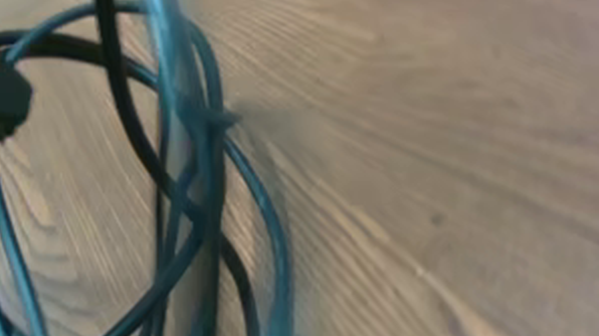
1. Give the 3D distance separating point (525, 149) and point (559, 19).
132 millimeters
2. what depth is point (565, 214) at
353 millimeters
3. Depth of point (559, 19) from the viewer?
479 millimeters
4. Answer this for the image: point (525, 149) closer to the camera than point (29, 206)?
yes
5. Is it the case that point (83, 113) is closer to the camera than point (332, 218)?
no
6. I want to know how far point (236, 206) is from point (83, 113).
222 millimeters
7. How far away from the viewer does point (236, 206) sit?
419 millimeters
